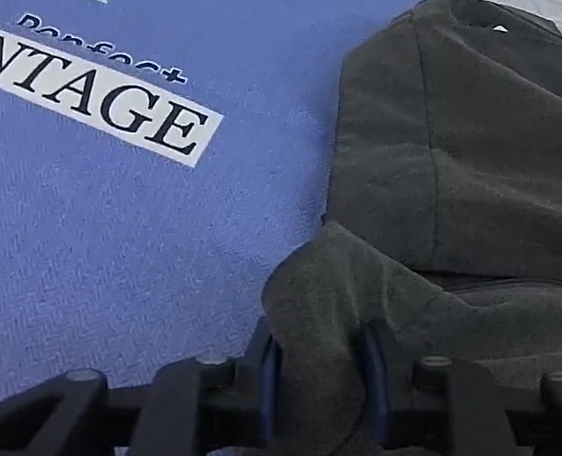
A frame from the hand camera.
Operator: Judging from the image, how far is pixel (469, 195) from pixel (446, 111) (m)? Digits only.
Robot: 0.055
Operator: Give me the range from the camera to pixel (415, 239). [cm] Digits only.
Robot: 20.9
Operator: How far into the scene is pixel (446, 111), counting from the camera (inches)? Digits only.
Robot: 9.8
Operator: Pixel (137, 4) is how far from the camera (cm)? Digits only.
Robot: 30.9
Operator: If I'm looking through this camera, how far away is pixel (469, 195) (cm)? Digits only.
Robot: 21.1
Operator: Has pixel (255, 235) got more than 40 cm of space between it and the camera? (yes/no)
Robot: No.
